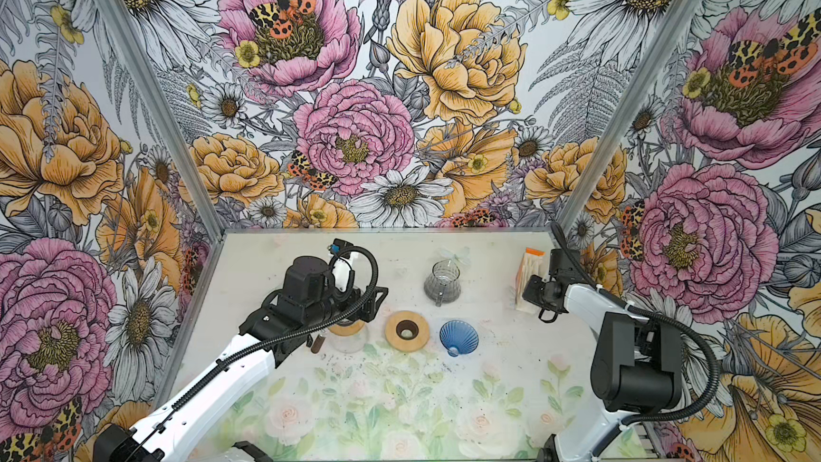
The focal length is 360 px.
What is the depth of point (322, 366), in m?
0.928
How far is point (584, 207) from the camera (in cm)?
116.1
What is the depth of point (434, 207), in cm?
121.2
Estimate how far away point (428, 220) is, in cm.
126.0
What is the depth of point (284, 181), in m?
1.128
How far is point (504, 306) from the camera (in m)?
1.056
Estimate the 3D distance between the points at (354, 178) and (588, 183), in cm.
72.1
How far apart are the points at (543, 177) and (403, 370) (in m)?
0.736
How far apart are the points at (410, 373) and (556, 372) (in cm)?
37.0
